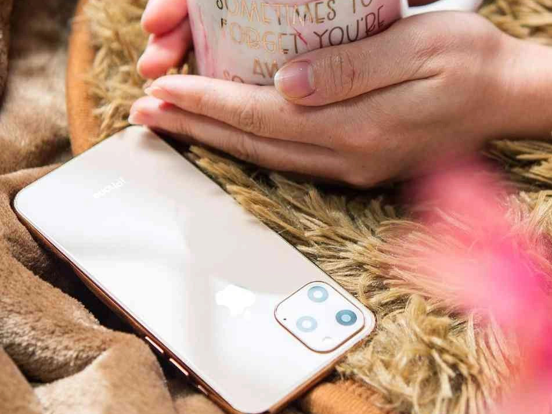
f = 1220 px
Question: How far from the mug at <320, 6> is the smartphone at <194, 272> in metres? Answer in JSON.
Answer: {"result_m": 0.117}

Question: Looking at this photo, what's the depth of the mug at <320, 6> in metres? Answer in JSON.
Answer: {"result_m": 0.464}

Question: Let me know the depth of the smartphone at <194, 272>. Use metres. Answer in JSON.
Answer: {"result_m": 0.486}

Question: Need depth of pixel <104, 59> from the camera. Use metres. Answer in JSON.
Answer: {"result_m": 0.566}

Question: How far back from the lens is pixel <353, 257> in metres? Answer in JSON.
Answer: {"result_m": 0.495}

Question: Along the viewing direction, how far away is pixel <385, 132> in metres? Answer in JSON.
Answer: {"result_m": 0.514}

Question: Give me the range from the camera to pixel <79, 344>. Use metres. Answer in JSON.
Answer: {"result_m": 0.461}

